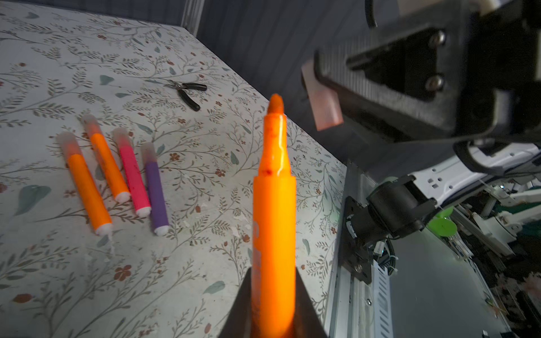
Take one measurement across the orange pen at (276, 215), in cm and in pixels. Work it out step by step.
Physical size ≈ 1.4 cm
Edges: (253, 215), (295, 216)
Apparent size = √((295 − 253)² + (216 − 215)²) = 42 px
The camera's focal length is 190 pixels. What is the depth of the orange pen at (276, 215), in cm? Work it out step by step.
Depth = focal length × physical size / apparent size = 190 × 1.4 / 42 = 6.3 cm
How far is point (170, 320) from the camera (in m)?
0.185
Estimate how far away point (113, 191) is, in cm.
22.0
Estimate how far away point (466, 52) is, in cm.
9.9
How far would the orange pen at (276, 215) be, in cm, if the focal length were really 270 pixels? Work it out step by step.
Depth = focal length × physical size / apparent size = 270 × 1.4 / 42 = 9.0 cm
